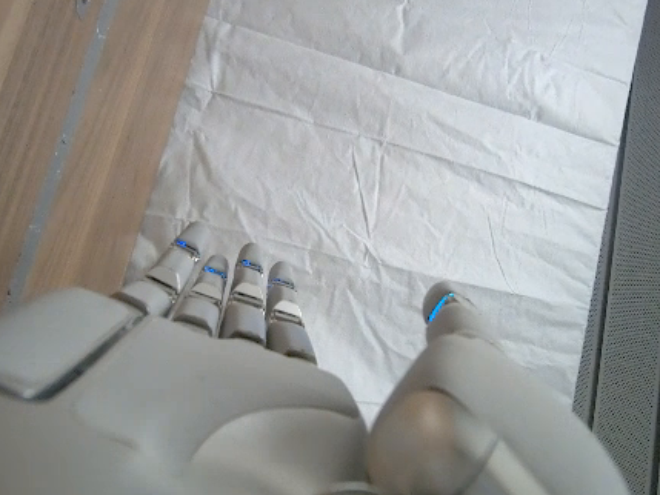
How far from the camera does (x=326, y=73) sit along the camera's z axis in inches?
22.88

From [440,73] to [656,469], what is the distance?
129.6cm

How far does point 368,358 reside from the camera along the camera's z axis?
0.557m

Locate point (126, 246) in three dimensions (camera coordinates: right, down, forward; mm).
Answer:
(-277, -1, 439)

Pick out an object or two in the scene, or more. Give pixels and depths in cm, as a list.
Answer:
- white cloth backdrop [431,140]: 62.7 cm

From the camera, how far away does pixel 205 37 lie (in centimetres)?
53.0

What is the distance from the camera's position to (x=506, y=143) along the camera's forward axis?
0.669 metres

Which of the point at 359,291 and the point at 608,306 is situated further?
the point at 608,306

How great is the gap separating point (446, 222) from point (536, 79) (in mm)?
323

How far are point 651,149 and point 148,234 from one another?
5.773 feet

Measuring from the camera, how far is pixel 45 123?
0.207 metres

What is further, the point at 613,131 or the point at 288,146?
the point at 613,131

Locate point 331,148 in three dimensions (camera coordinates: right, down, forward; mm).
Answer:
(0, -153, 576)

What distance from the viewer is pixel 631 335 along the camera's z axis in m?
1.283

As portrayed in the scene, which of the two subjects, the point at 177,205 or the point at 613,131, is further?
the point at 613,131

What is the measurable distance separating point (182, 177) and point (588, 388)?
5.117ft

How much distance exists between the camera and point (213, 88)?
20.80 inches

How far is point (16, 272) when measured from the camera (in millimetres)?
214
